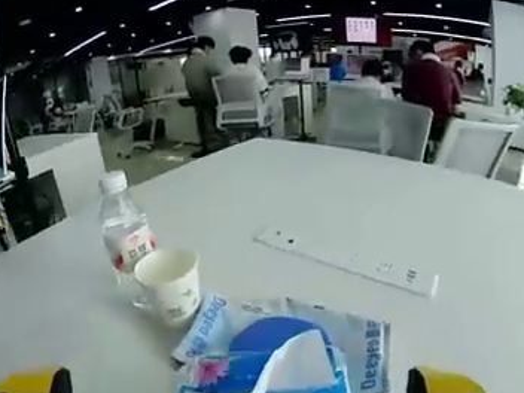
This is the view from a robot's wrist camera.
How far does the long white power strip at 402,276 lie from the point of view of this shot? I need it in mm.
About 403 millimeters
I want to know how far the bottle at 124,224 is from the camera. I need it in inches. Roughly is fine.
About 14 inches
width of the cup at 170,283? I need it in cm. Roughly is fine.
About 7 centimeters
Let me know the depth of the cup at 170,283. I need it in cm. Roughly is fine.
About 33 centimeters
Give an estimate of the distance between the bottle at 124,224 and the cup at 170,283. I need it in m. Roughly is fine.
About 0.09 meters
